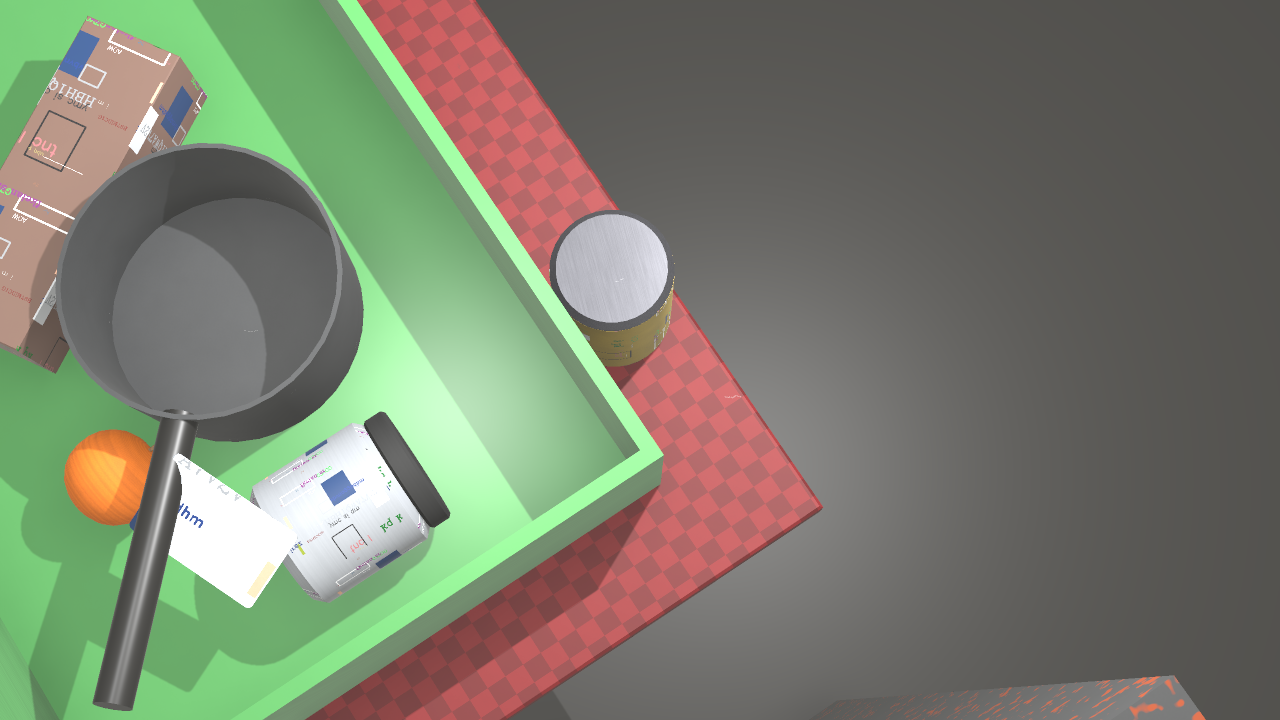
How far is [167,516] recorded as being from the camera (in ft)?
3.094

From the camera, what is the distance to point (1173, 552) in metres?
1.728

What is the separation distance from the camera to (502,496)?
1049 mm

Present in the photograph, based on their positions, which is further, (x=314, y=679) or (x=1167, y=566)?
(x=1167, y=566)

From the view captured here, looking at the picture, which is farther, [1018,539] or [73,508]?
[1018,539]

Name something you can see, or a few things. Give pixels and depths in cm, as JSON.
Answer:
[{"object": "can", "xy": [615, 283], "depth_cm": 96.8}, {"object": "pot", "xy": [201, 331], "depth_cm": 106.6}]

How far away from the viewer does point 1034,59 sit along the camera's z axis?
184.3 cm

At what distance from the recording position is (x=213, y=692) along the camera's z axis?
1.022 m

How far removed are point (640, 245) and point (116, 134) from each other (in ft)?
1.106

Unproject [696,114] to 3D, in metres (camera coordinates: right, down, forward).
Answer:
(0.063, -0.272, 1.828)

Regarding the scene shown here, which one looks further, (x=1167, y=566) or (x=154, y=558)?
(x=1167, y=566)

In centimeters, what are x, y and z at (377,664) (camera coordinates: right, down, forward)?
(-15.8, 18.4, 99.7)

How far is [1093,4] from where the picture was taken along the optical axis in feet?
6.093

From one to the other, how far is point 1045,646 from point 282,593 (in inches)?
37.08

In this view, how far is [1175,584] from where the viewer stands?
1.721 metres

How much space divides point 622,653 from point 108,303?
2.612 feet

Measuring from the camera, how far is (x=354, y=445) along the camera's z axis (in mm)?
976

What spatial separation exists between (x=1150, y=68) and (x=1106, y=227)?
0.194 metres
